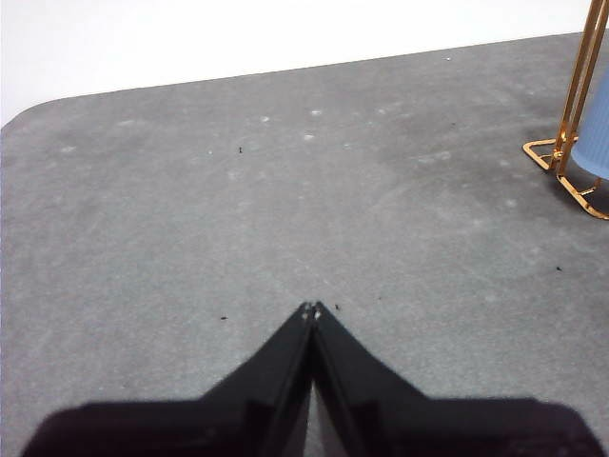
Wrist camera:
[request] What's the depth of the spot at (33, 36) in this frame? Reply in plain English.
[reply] Relative to the camera, the spot at (33, 36) sits at a depth of 64.1 centimetres.
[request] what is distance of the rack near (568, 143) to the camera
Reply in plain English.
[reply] The rack near (568, 143) is at a depth of 34.4 centimetres.
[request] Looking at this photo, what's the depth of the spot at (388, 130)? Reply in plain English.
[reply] The spot at (388, 130) sits 47.3 centimetres from the camera.
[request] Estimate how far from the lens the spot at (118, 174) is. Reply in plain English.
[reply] The range from the camera to the spot at (118, 174) is 45.2 centimetres.
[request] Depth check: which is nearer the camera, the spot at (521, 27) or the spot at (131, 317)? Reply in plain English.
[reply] The nearer to the camera, of the spot at (521, 27) and the spot at (131, 317), is the spot at (131, 317).
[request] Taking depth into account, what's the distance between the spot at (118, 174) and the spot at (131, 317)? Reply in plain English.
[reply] In the real scene, the spot at (118, 174) and the spot at (131, 317) are separated by 22.0 centimetres, point to point.
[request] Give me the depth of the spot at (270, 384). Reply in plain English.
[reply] The spot at (270, 384) appears at a camera distance of 8.3 centimetres.
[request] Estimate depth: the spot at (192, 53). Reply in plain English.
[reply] The depth of the spot at (192, 53) is 67.6 centimetres.
